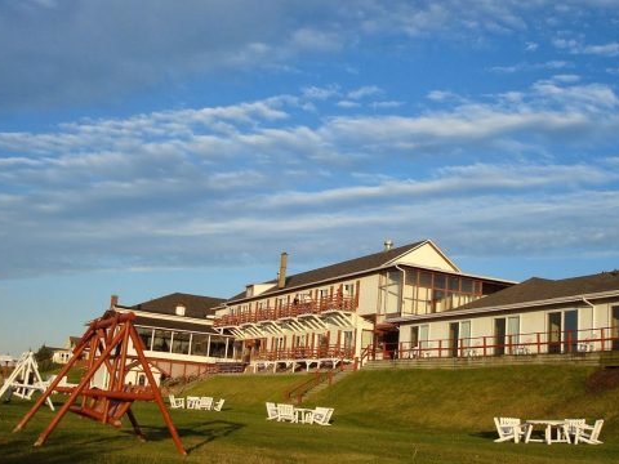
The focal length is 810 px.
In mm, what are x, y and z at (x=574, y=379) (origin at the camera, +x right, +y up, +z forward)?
(10504, -5857, 31710)

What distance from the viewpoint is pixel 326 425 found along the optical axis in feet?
95.6

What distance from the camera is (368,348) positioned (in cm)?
5216

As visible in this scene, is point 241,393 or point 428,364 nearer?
point 428,364

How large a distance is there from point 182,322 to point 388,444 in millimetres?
60599

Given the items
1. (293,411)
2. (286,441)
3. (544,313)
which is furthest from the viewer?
(544,313)

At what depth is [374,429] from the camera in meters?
29.3

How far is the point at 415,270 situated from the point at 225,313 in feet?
102

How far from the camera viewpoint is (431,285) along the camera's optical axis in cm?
5391

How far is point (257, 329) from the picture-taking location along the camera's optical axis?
229ft

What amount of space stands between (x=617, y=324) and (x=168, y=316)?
51335 millimetres

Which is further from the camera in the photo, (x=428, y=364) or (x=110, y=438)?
(x=428, y=364)

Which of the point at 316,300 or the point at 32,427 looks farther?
the point at 316,300

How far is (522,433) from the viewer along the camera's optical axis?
23827 mm

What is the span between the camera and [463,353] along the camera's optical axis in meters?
43.1

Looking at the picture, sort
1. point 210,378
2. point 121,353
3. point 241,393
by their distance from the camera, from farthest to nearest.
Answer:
point 210,378, point 241,393, point 121,353

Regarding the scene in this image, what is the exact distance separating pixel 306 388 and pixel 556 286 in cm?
1514

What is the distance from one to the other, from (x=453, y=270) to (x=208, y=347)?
26.7 metres

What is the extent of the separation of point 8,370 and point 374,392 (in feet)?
108

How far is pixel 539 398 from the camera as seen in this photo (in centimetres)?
3099

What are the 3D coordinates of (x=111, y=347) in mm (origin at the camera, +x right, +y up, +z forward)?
(-3567, -2082, 14663)

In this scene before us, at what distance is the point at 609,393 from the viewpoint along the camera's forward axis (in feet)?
93.7

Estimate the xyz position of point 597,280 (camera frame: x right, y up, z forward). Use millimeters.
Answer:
(14158, -2379, 39264)
